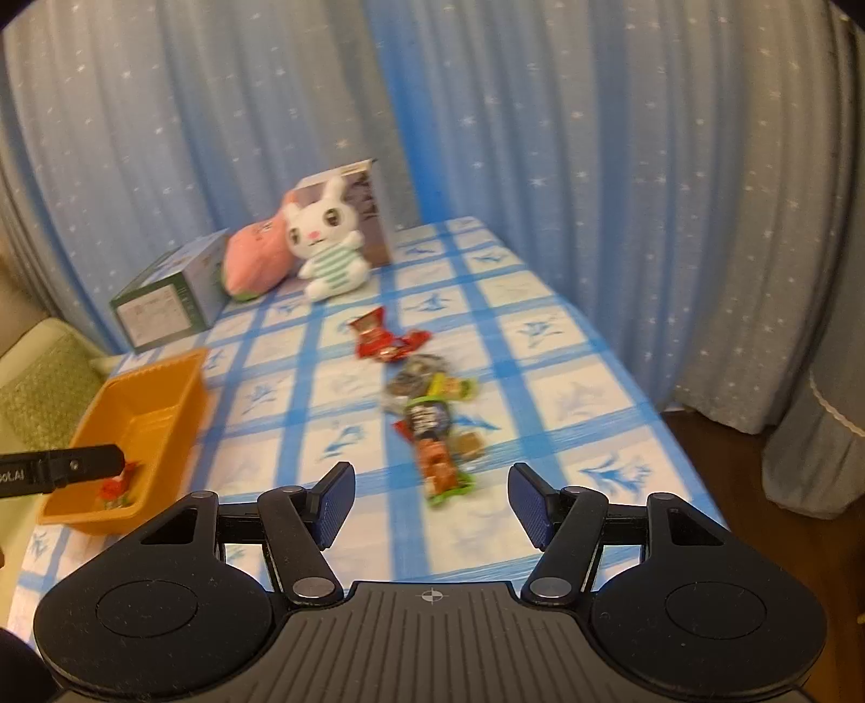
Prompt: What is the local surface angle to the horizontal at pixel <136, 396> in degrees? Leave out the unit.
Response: 75

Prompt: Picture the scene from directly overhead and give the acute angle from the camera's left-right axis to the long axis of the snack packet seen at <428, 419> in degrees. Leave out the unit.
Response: 77

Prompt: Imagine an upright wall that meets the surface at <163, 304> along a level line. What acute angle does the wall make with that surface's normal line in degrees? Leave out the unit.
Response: 87

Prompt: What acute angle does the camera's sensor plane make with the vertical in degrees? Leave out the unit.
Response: 36

